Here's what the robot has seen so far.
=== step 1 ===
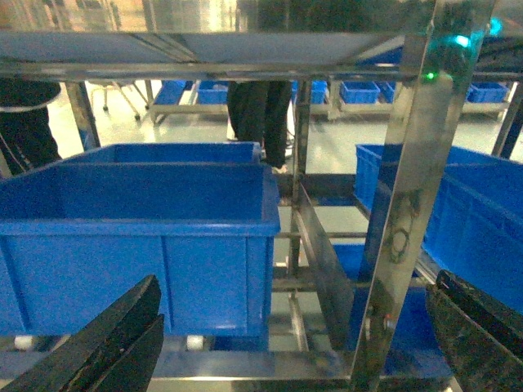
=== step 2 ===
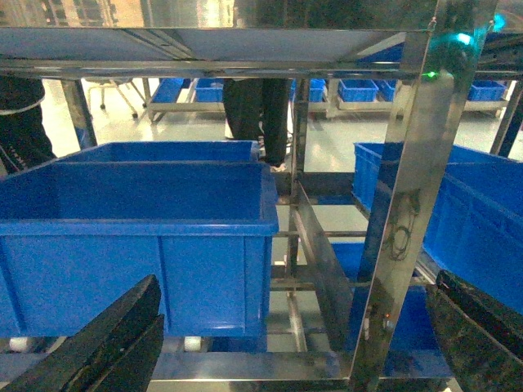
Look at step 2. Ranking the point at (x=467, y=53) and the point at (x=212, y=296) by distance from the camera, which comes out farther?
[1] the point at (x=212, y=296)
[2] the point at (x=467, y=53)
[1] the point at (x=212, y=296)
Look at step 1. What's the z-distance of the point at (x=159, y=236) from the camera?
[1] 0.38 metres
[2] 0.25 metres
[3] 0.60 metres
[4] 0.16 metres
[1] 0.38 metres
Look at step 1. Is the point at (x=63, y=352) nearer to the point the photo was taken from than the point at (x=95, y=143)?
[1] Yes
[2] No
[1] Yes
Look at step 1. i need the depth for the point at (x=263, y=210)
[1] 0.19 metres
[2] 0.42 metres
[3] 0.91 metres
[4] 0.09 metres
[2] 0.42 metres
